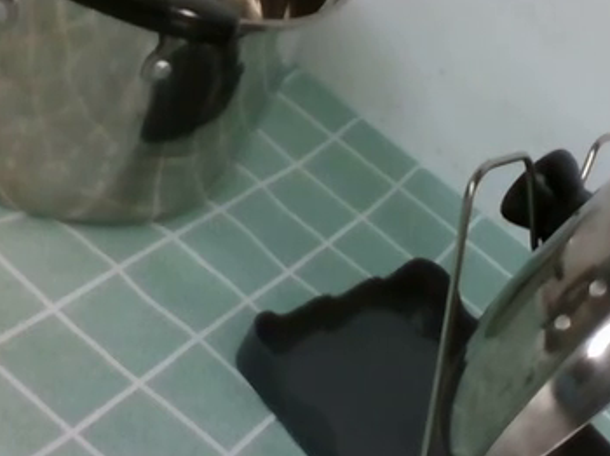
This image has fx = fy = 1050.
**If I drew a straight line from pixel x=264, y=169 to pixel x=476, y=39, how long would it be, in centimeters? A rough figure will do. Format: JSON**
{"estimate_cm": 15}

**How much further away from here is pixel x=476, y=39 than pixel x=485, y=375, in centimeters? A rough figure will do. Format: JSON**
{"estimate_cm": 27}

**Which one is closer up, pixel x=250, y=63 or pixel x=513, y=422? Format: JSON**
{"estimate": "pixel x=513, y=422"}

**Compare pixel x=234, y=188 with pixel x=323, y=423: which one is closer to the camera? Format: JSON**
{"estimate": "pixel x=323, y=423"}

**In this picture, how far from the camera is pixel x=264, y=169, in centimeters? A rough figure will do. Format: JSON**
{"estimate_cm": 59}

